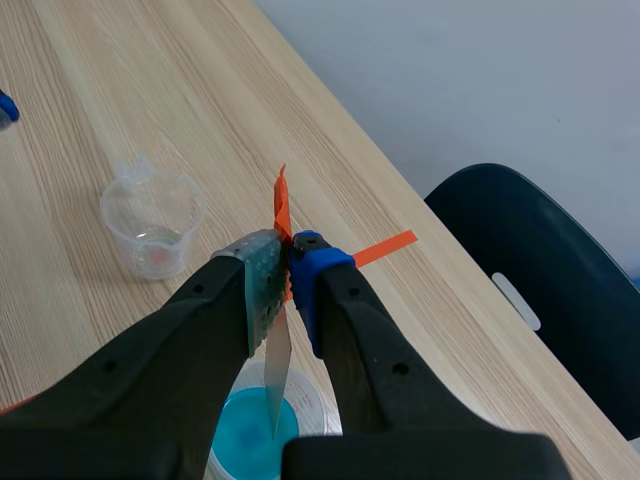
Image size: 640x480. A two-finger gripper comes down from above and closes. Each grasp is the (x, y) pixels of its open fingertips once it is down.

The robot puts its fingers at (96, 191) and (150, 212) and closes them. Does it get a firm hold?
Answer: Yes

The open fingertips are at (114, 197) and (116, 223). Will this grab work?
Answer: No

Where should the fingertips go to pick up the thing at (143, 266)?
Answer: [[101, 186], [157, 208]]

